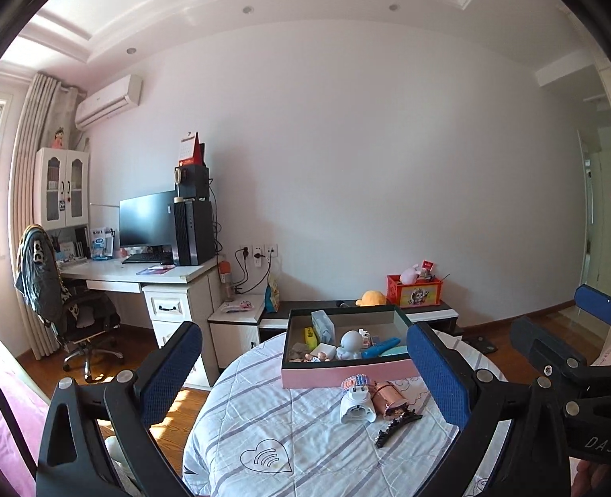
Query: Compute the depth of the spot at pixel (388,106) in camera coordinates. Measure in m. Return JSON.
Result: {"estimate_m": 1.464}
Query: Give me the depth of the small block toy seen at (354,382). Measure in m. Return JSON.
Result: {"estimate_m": 0.347}
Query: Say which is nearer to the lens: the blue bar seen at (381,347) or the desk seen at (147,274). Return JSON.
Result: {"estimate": "blue bar"}
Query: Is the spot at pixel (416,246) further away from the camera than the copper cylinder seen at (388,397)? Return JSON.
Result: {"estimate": true}
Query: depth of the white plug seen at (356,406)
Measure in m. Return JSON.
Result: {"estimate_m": 0.312}
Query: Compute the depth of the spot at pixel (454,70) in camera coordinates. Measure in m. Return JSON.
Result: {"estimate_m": 1.369}
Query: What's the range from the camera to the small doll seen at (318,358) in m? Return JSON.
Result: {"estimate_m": 0.431}
